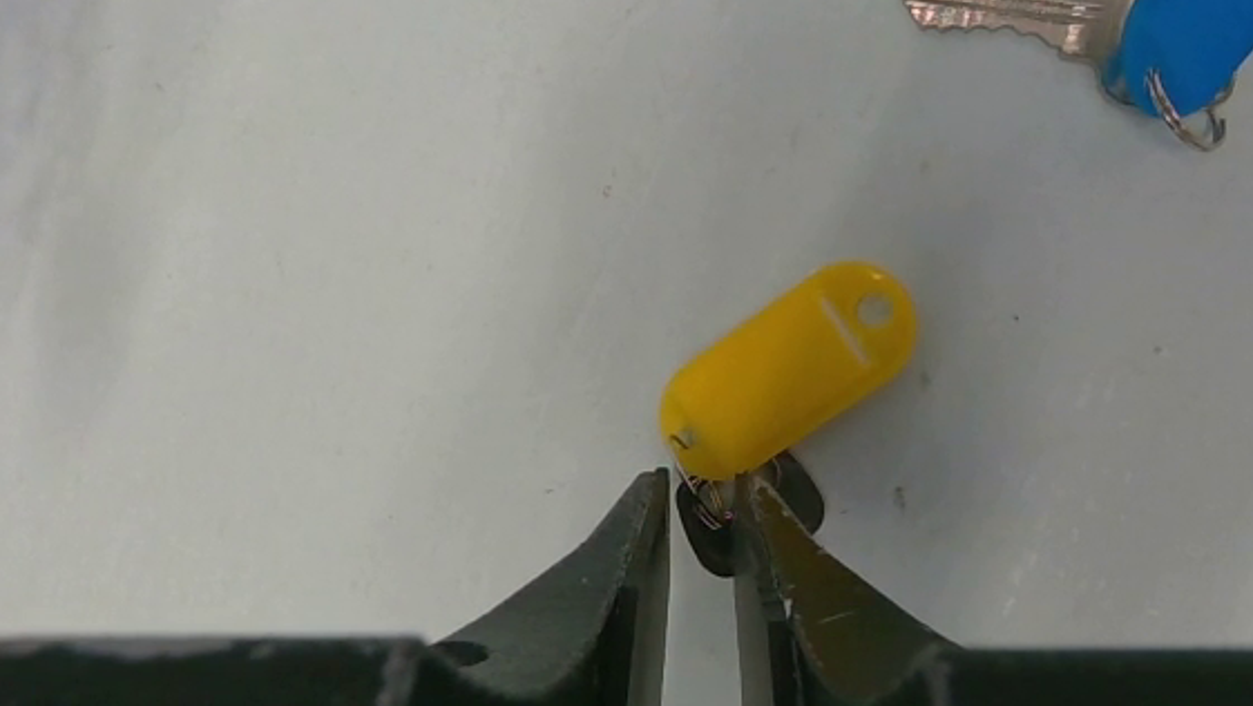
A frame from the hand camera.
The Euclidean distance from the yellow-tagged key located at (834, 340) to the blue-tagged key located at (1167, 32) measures 6.6cm.
